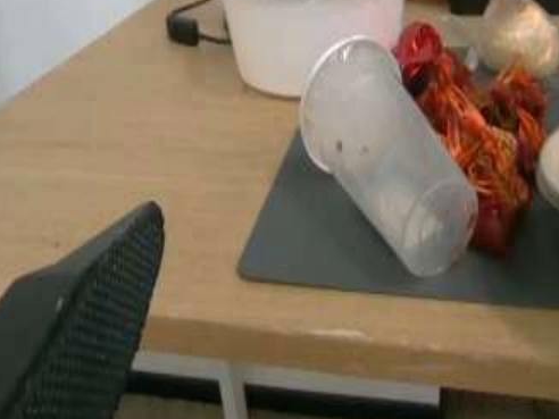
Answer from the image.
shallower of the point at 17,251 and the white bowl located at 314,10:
point at 17,251
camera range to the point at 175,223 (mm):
424
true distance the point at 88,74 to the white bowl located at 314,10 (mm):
310
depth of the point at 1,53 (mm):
1119
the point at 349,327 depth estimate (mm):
321
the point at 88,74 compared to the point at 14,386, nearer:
point at 14,386
